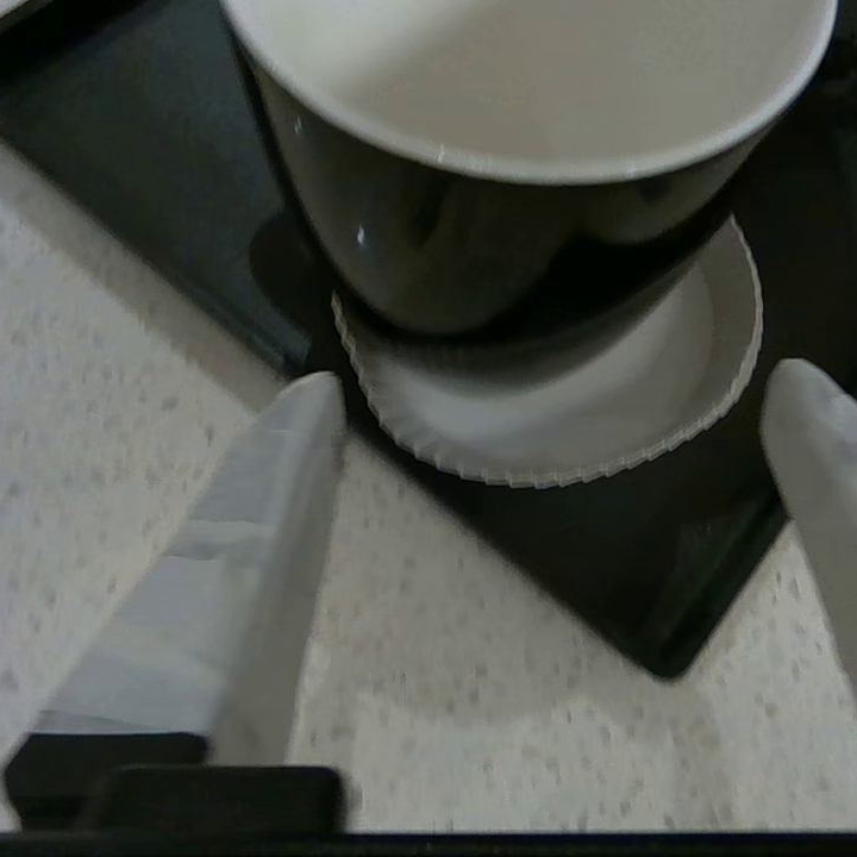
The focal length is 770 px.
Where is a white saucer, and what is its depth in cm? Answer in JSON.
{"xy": [549, 414], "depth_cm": 19.0}
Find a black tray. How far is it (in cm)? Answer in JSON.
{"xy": [99, 81], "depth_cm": 23.1}
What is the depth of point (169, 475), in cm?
19.2
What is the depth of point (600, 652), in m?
0.18
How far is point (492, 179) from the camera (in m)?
0.10
